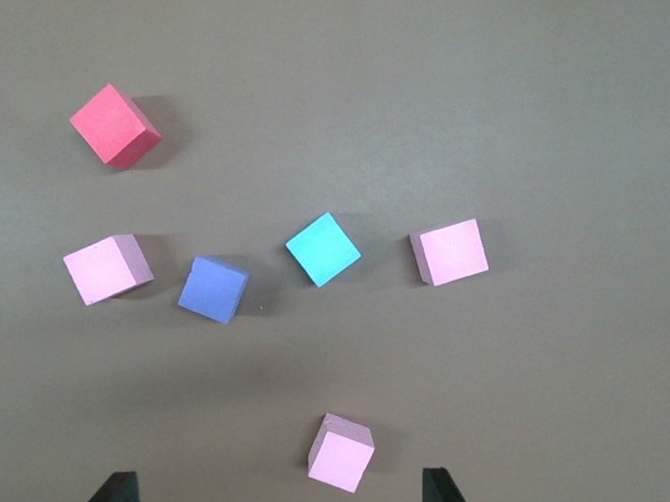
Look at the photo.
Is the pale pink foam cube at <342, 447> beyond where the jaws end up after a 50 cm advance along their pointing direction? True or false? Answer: False.
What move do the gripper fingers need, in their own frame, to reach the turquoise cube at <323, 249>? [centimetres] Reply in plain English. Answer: About 2.5 cm to the right, 7.3 cm up and 37.0 cm forward.
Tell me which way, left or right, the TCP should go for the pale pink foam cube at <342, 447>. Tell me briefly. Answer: Easy: right.
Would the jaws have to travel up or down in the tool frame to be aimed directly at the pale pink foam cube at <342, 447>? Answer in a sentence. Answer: To aim directly at the pale pink foam cube at <342, 447>, the end effector must shift, in its own frame, down.
